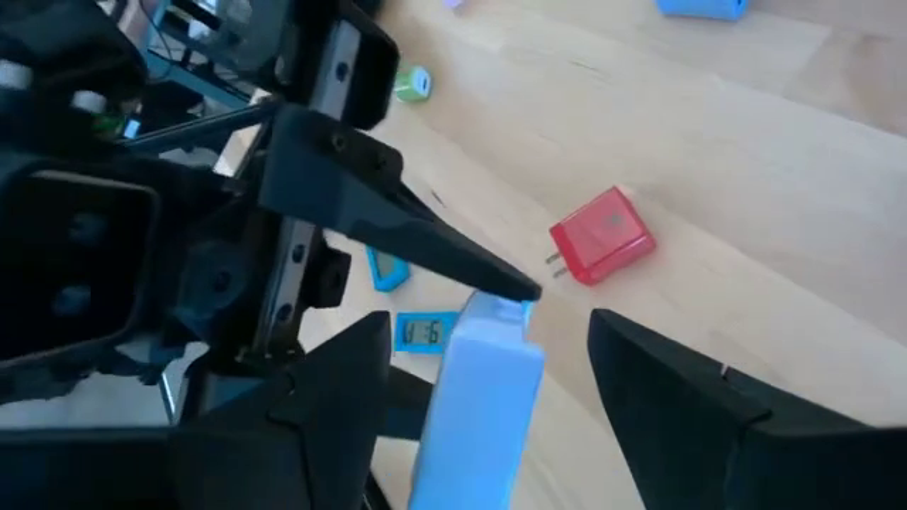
which direction does the red block located at column 603, row 235 need to go to line up with the gripper, right or left as seen in the picture? -> Left
To head to the red block located at column 603, row 235, should the white charger block located at column 492, row 366 move down or up in the image? -> Up
If the gripper picked up the red block located at column 603, row 235, would it bring it closer to the camera or farther from the camera to place it at the white charger block located at column 492, row 366? -> Closer
